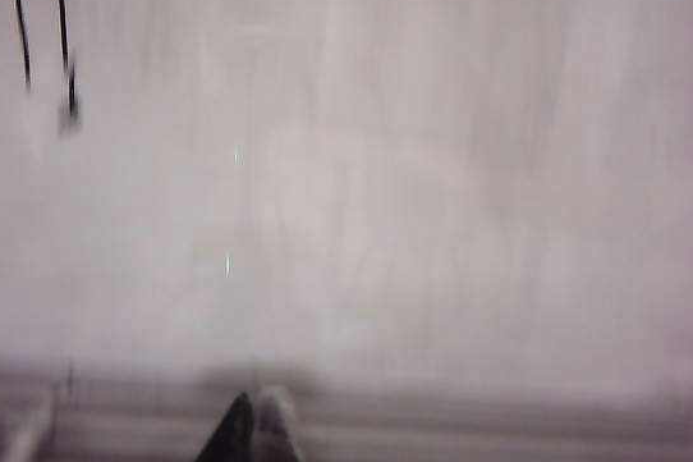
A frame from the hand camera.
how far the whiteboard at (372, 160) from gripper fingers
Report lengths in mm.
About 320 mm straight-line.
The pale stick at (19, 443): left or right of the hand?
The answer is left.
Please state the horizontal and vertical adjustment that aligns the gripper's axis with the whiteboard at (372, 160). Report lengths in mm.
It's 52 mm right and 117 mm down.
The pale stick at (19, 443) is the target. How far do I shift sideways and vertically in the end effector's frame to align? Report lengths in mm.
You'd move 181 mm left and 266 mm down.
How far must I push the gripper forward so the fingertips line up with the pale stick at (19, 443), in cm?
Estimated 17.3 cm.
